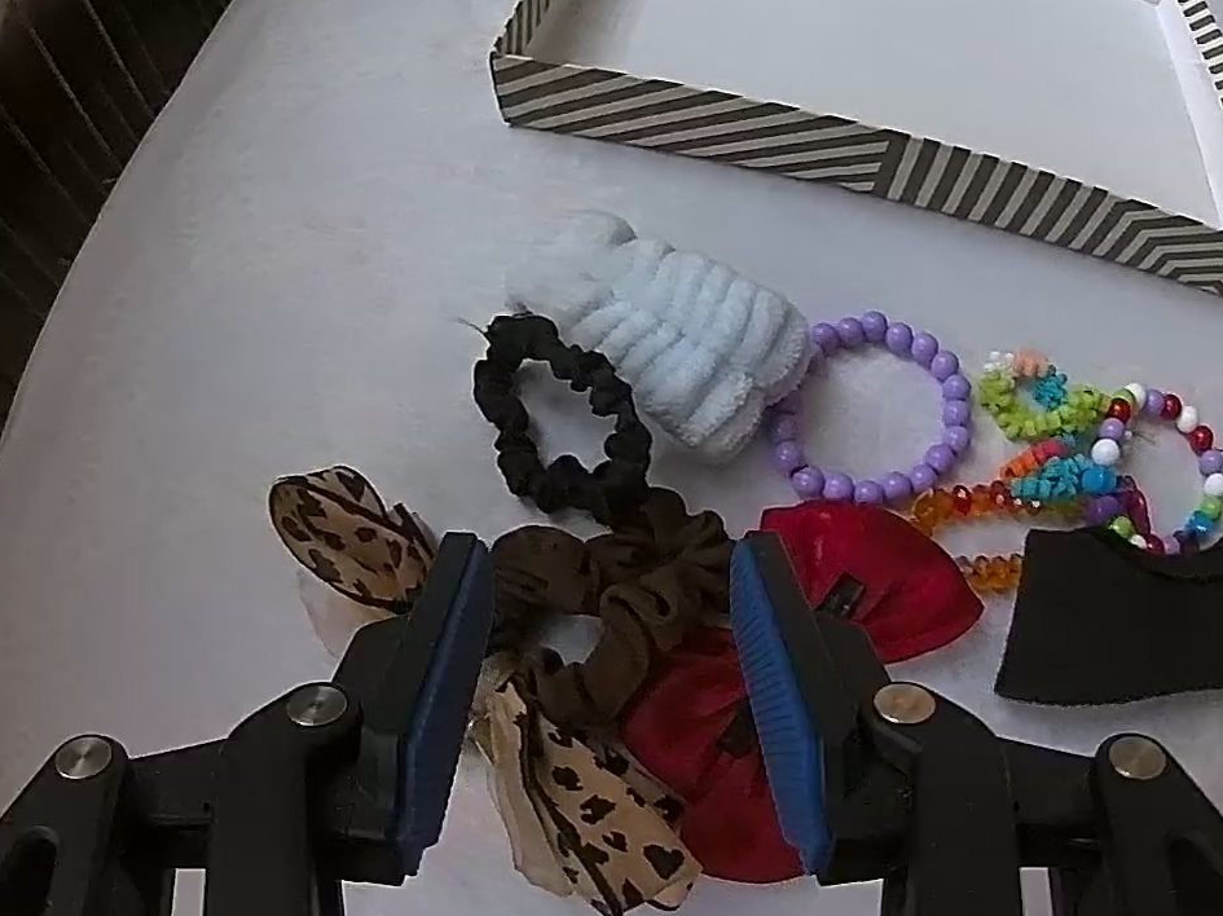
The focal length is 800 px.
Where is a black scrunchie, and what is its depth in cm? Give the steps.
Position in the image: (610, 494)
Opposite edges: (526, 314), (598, 521)
Apparent size = sqrt((598 - 526)^2 + (521 - 314)^2) = 219 px
True size ≈ 5.9 cm
Distance from the camera = focal length * true size / apparent size = 800 * 5.9 / 219 = 21.6 cm
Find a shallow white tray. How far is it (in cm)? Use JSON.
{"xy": [760, 3], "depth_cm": 34.0}
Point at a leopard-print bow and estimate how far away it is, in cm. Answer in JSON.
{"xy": [588, 820], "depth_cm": 15.7}
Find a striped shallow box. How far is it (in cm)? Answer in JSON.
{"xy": [559, 97], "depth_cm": 28.4}
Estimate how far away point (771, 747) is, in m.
0.09
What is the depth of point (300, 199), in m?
0.29
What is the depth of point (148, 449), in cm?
23.9
